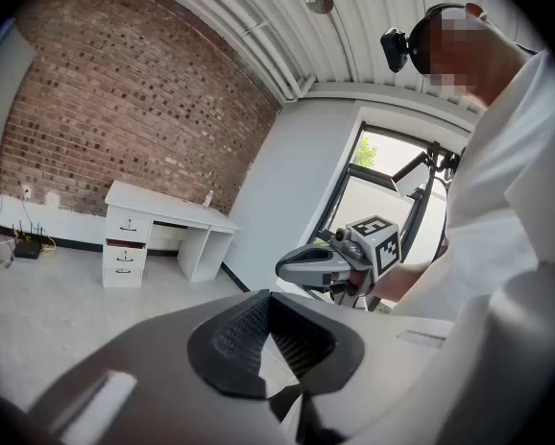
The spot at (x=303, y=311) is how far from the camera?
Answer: about 3 inches
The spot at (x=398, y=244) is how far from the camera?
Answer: about 7 inches
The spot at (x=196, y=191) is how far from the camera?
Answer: about 63 inches
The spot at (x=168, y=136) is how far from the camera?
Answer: about 43 inches
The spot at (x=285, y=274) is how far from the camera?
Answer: about 7 inches
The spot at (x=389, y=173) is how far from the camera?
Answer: about 59 inches
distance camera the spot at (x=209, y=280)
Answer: about 63 inches
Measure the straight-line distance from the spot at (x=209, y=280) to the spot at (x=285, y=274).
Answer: about 70 inches
